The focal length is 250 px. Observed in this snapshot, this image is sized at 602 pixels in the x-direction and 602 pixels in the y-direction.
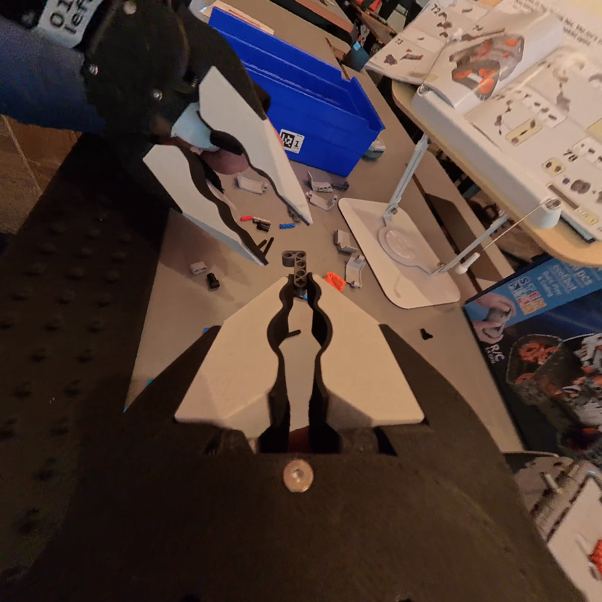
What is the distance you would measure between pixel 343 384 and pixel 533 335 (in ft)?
1.200

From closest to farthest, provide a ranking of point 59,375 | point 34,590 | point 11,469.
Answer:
point 34,590 → point 11,469 → point 59,375

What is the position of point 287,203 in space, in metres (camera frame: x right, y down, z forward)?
(-0.009, -0.062, 0.160)

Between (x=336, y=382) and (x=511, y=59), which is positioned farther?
(x=511, y=59)

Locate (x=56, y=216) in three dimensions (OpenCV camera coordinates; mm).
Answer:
(-210, -72, 217)

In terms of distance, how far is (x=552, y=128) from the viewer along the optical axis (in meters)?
0.251

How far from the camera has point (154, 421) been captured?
0.205ft

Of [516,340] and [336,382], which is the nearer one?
[336,382]

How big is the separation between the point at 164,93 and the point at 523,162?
1.049 ft

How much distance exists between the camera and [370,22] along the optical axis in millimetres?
3436

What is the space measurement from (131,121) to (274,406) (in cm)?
19.1

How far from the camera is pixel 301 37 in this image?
3.706ft

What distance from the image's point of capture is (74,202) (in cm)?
23.0

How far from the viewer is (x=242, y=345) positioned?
0.085 m

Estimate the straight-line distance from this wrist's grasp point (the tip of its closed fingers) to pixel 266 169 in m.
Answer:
0.070

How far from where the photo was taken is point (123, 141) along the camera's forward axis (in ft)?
0.538

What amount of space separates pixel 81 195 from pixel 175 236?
0.084 metres

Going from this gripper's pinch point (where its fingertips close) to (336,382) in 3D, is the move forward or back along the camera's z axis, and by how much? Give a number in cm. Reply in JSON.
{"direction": "back", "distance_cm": 8.0}

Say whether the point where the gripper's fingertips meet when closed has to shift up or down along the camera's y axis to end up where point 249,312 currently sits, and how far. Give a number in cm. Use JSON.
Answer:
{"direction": "down", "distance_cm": 1.9}

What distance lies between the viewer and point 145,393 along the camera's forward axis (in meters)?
0.069

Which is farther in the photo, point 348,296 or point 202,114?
point 348,296

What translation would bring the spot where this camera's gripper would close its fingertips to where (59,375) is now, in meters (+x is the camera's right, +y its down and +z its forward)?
(-0.155, 0.062, 0.009)

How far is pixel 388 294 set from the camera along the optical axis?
353 millimetres

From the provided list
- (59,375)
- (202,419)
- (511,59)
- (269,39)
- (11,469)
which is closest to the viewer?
(202,419)

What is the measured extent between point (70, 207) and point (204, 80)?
0.175 m

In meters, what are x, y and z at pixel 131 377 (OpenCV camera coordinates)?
(-0.127, 0.057, 0.190)
